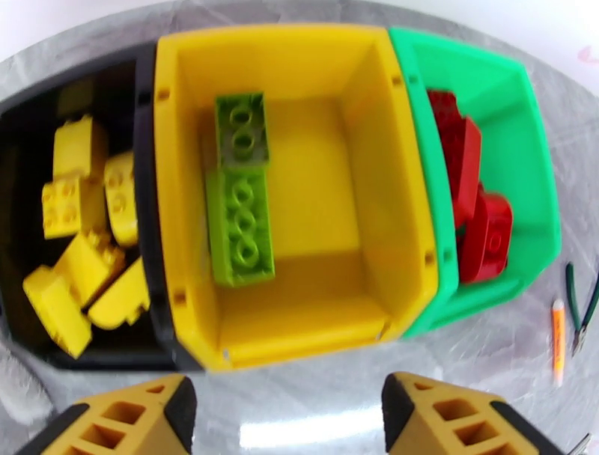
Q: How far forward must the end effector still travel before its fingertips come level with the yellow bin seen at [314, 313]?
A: Roughly 3.4in.
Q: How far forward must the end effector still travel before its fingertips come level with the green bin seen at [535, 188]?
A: Roughly 4.1in.
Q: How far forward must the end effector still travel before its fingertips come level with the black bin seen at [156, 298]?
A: Roughly 1.5in.
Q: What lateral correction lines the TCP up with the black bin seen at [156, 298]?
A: Left 2.3in.
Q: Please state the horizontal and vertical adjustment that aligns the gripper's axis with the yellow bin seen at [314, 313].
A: Right 0.5in / down 1.8in.
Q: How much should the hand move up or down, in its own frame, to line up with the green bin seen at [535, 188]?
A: Up 1.4in.
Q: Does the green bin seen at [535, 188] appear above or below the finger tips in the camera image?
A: Above.
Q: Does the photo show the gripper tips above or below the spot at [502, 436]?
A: Above.
